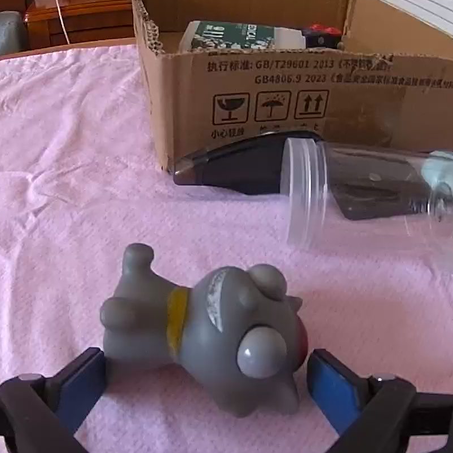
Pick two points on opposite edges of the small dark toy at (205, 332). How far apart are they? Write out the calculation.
Actual size ≈ 6.8 cm
Edge pixels: (100, 315), (307, 349)
Size in pixels = √((307 − 100)² + (349 − 315)²) = 210 px
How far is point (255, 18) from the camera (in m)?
0.403
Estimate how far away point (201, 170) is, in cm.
21.8
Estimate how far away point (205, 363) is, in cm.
12.5
